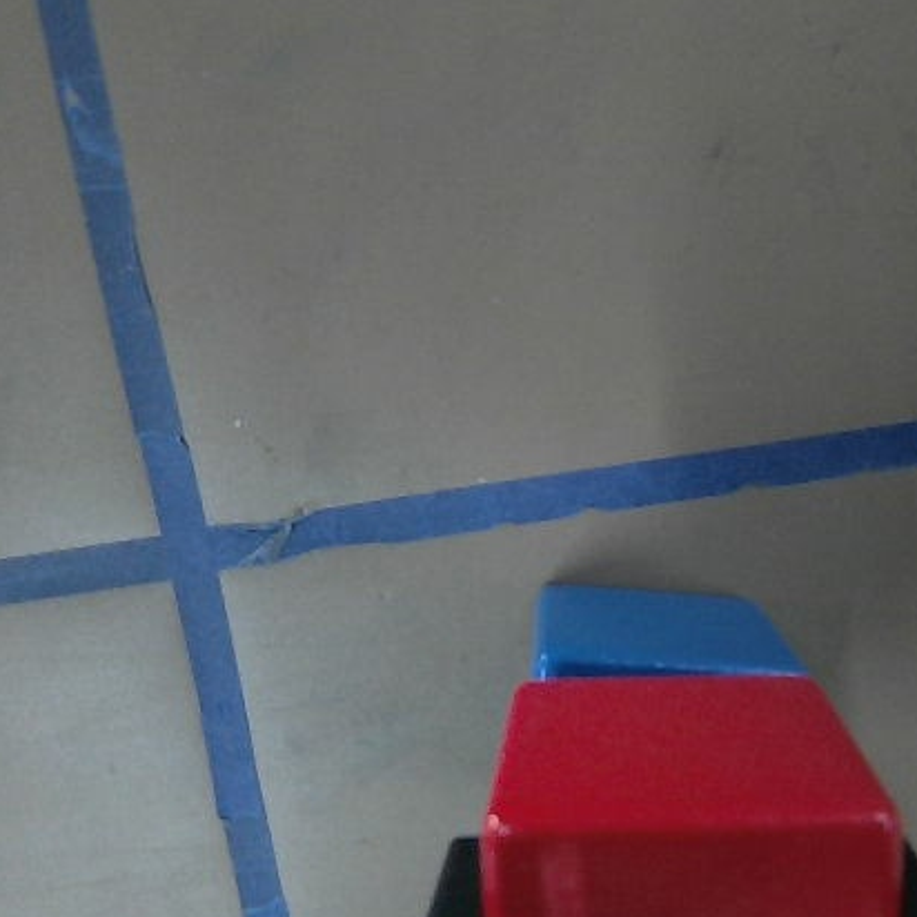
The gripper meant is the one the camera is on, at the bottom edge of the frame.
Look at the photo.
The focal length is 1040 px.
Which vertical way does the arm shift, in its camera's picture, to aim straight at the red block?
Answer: Up.
